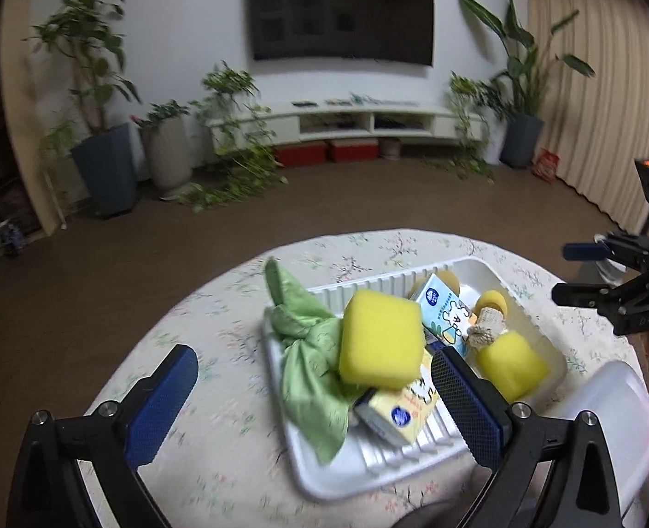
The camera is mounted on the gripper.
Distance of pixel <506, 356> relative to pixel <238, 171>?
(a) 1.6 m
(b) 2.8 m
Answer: a
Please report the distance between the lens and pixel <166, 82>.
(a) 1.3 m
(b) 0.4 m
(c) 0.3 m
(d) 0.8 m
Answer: a
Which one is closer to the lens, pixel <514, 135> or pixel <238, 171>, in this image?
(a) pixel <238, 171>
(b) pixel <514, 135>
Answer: a
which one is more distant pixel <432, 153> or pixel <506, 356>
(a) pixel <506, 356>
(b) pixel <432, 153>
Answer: b
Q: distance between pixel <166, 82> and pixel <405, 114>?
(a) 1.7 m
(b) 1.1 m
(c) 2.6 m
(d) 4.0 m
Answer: a
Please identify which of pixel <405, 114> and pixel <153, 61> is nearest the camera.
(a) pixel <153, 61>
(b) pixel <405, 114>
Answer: a
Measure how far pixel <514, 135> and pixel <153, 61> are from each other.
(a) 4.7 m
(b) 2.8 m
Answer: b
